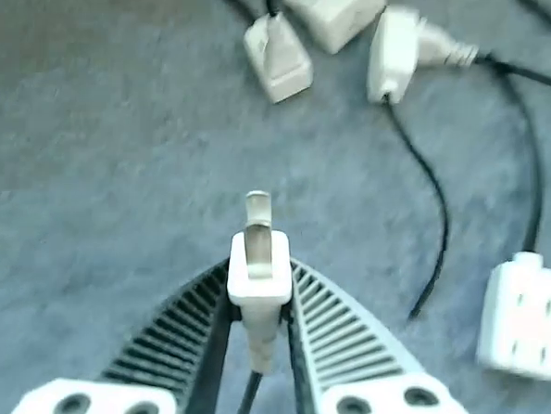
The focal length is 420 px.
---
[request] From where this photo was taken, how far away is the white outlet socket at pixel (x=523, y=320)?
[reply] 188mm.
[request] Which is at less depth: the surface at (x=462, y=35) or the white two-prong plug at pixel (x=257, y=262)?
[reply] The white two-prong plug at pixel (x=257, y=262).
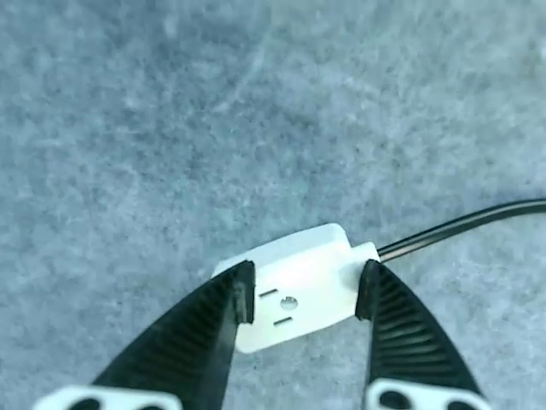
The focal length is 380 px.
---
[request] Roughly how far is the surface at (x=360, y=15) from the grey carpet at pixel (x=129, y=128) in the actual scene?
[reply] 74mm.
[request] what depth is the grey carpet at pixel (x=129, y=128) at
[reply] 116mm.
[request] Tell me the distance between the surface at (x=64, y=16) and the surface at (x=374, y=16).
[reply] 84mm.
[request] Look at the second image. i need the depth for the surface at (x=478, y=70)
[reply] 108mm.
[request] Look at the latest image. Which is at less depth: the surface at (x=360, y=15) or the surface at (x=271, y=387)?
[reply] The surface at (x=360, y=15).
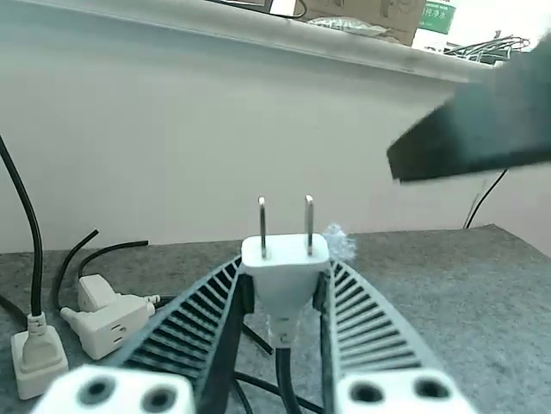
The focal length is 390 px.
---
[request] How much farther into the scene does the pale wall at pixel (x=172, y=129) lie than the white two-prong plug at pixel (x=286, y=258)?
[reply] 313mm.
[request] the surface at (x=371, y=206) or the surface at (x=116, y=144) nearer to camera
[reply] The surface at (x=116, y=144).
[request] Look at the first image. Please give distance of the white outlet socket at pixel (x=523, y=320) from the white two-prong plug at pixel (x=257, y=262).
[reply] 143mm.
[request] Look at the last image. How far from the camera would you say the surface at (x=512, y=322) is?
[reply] 430mm.
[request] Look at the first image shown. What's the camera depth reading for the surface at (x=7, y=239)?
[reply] 275mm.
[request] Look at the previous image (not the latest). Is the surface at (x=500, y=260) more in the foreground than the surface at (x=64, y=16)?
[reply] Nope.
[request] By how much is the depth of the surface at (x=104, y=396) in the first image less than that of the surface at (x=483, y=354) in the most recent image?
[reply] 298mm.
